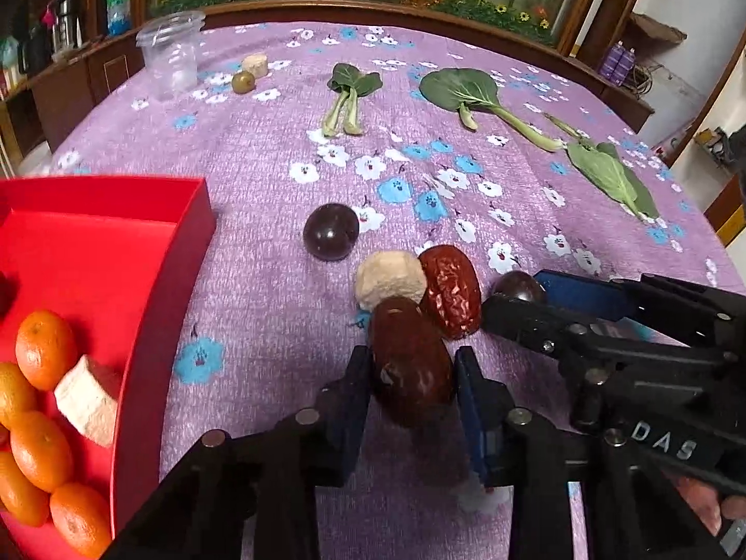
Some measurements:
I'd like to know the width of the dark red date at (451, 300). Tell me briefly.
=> It measures about 2.5 cm.
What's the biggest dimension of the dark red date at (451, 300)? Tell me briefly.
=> It measures roughly 4.3 cm.
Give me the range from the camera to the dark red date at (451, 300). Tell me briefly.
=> I'd estimate 13.5 cm.
